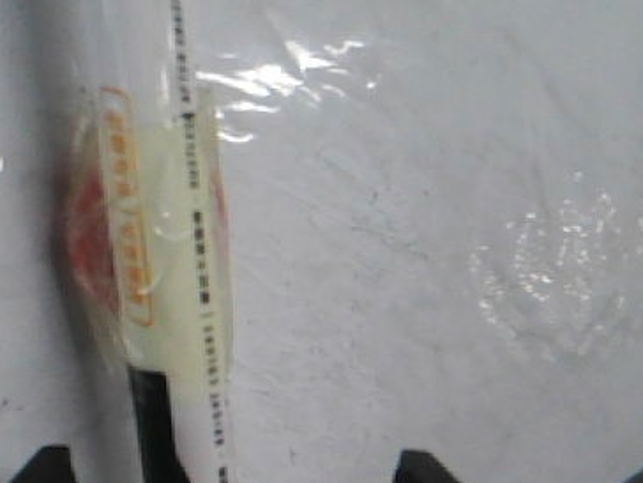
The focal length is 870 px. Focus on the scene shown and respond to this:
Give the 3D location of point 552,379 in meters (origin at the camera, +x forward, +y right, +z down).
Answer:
(0.249, 0.063, 0.038)

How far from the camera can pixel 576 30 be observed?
9.25 inches

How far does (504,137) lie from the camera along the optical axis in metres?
0.221

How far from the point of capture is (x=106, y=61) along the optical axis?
12.0 centimetres

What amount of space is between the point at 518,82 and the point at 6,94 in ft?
0.430

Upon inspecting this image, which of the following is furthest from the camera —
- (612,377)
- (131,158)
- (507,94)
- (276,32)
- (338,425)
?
(612,377)

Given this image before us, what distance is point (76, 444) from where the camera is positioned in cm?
15.5

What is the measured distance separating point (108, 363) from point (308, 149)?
6.0cm

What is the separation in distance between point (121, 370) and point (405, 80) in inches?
3.53

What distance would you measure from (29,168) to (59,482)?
61 mm

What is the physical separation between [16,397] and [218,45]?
0.074 metres

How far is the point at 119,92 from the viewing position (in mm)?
120

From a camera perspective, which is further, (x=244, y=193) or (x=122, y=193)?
(x=244, y=193)

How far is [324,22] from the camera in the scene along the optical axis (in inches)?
7.05

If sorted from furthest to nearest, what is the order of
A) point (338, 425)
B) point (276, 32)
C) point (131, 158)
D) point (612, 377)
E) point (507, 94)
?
point (612, 377) > point (507, 94) > point (338, 425) > point (276, 32) > point (131, 158)

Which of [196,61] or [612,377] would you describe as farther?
[612,377]

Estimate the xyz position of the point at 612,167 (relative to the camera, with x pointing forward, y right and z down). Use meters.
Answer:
(0.254, 0.081, -0.021)

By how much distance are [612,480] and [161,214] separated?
20.1cm

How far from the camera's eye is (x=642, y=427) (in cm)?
28.2

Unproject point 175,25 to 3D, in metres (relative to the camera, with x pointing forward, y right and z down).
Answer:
(0.125, -0.021, -0.031)

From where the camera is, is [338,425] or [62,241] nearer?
[62,241]

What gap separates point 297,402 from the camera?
0.619 feet

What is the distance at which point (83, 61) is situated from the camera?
0.146 metres
